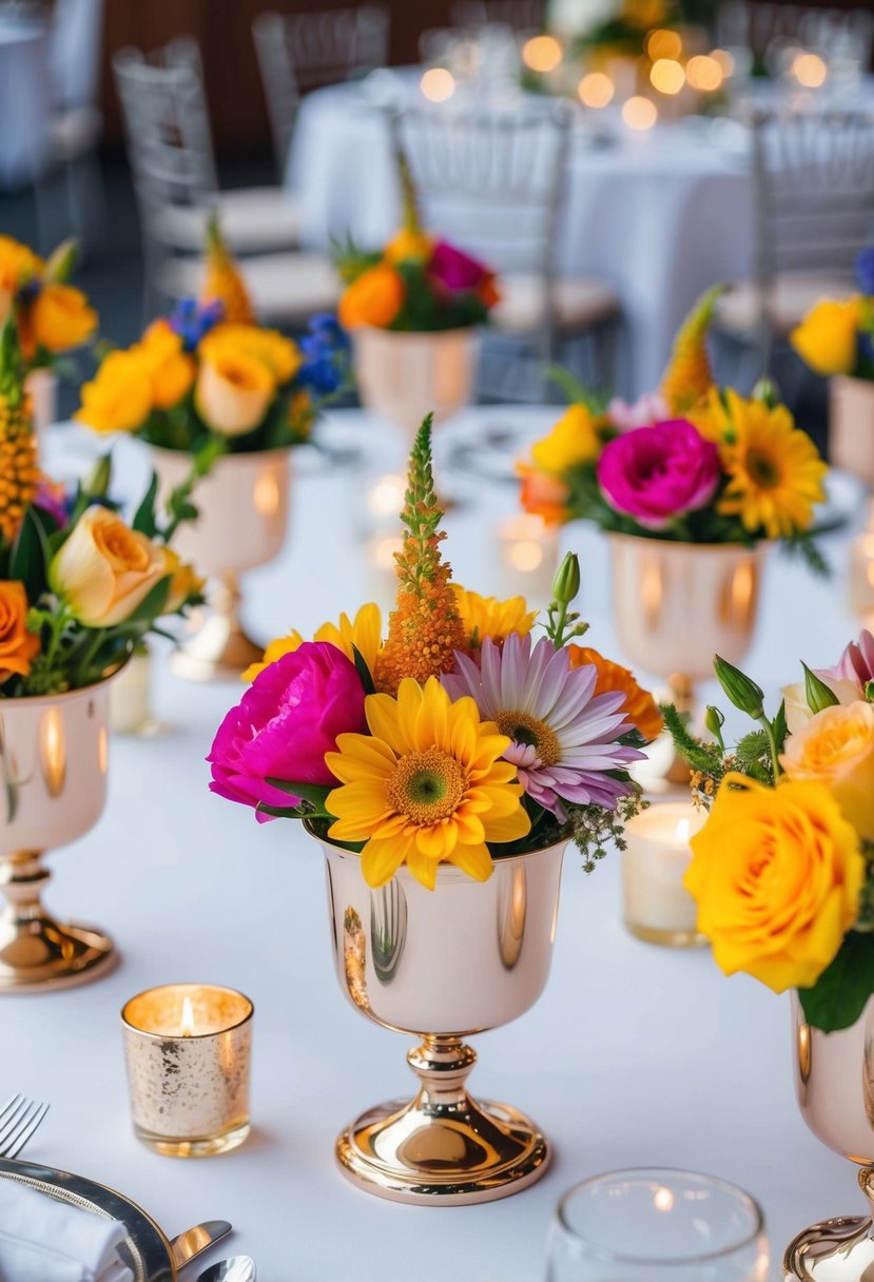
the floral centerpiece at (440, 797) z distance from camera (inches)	39.2
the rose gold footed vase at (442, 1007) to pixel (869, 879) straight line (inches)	8.0
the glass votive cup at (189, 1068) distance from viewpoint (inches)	42.6
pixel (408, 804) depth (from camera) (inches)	39.3
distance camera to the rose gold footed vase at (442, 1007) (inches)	41.1
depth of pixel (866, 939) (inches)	37.0
